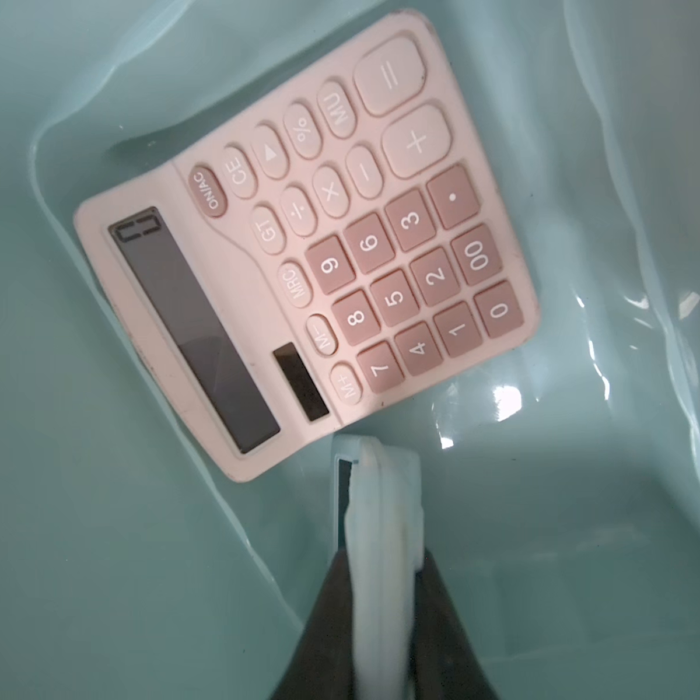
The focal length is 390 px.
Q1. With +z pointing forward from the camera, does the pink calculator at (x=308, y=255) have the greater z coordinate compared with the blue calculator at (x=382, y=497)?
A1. yes

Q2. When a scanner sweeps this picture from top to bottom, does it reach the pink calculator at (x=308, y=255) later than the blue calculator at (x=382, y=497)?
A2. no

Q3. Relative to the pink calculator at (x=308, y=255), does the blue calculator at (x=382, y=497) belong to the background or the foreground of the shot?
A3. the foreground

